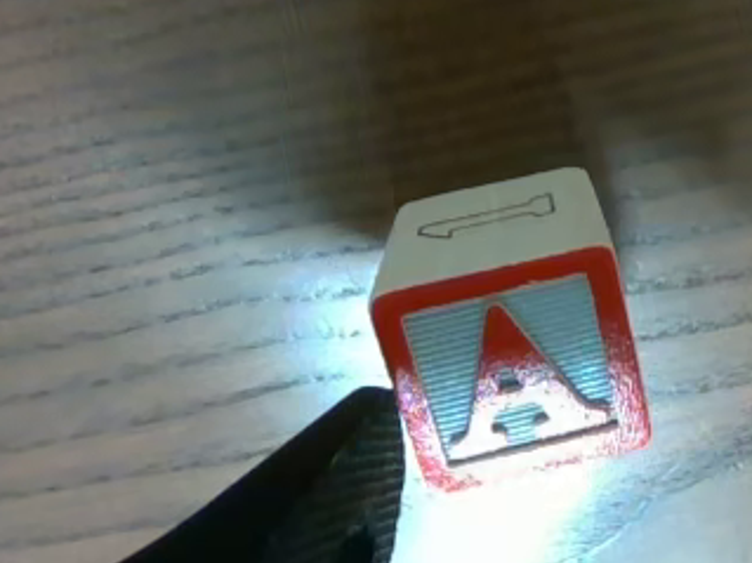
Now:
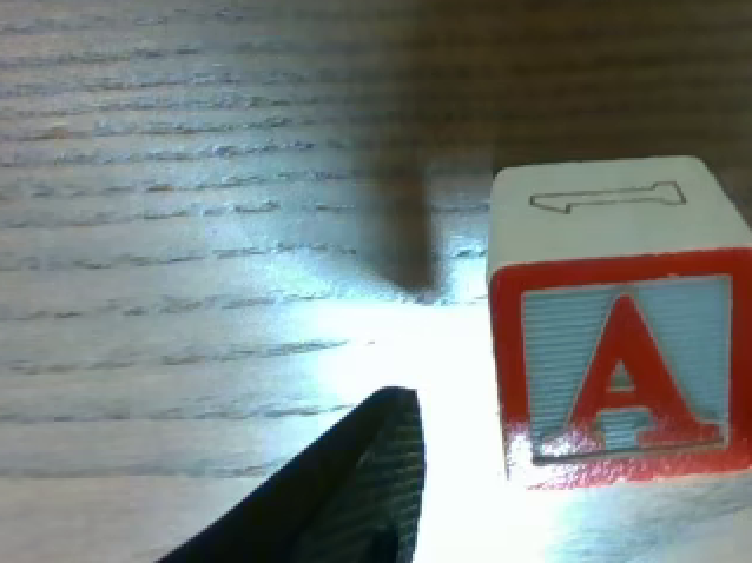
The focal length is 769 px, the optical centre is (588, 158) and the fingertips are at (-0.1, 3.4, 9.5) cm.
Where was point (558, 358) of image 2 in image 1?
[448, 370]
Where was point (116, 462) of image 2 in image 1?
[108, 522]
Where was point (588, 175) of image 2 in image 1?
[474, 199]
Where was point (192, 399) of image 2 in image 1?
[165, 453]
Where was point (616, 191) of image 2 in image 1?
[496, 211]
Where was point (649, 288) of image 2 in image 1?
[515, 296]
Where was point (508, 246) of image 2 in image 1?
[390, 276]
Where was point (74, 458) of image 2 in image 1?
[69, 522]
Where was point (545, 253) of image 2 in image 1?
[416, 278]
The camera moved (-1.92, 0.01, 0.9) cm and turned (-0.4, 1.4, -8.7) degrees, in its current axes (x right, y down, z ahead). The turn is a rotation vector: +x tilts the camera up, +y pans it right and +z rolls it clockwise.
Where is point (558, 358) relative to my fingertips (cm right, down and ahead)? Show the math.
In image 1: (448, 370)
Lens distortion: small
Corrected for the turn = (448, 370) rotated by (0.4, -1.4, 8.7) degrees = (399, 340)
Parallax in x = 399 - 558 = -159 px
Pixels from centre = 399 - 588 = -189 px
Depth = (focal length * move right - pixels from centre * move ahead) / parallax = (769 * (-1.92) - (-189) * 0.9) / (-159) = (-1476.48 - (-170.1)) / (-159) = -1306.38 / (-159) = 8.2 cm
Right of the camera = (x - centre x) * depth / focal length = (558 - 588) * 8.2 / 769 = -0.3 cm
Down from the camera = (y - centre y) * depth / focal length = (358 - 158) * 8.2 / 769 = 2.1 cm
From the fingertips = (right, down, depth) - fingertips = (-0.3, 2.1, 8.2) - (-0.1, 3.4, 9.5) = (-0.2, -1.3, -1.3) cm
Would the fingertips close on that exact spot? maybe
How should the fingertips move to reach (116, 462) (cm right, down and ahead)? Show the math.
In image 1: (108, 522)
Lens distortion: small
Corrected for the turn = (108, 522) rotated by (0.4, -1.4, 8.7) degrees = (33, 442)
Parallax in x = 33 - 116 = -83 px
Pixels from centre = 33 - 588 = -555 px
Depth = (focal length * move right - pixels from centre * move ahead) / parallax = (769 * (-1.92) - (-555) * 0.9) / (-83) = (-1476.48 - (-499.5)) / (-83) = -976.98 / (-83) = 11.8 cm
Right of the camera = (x - centre x) * depth / focal length = (116 - 588) * 11.8 / 769 = -7.2 cm
Down from the camera = (y - centre y) * depth / focal length = (462 - 158) * 11.8 / 769 = 4.7 cm
From the fingertips = (right, down, depth) - fingertips = (-7.2, 4.7, 11.8) - (-0.1, 3.4, 9.5) = (-7.1, 1.3, 2.3) cm
Would the fingertips close on that exact spot? no
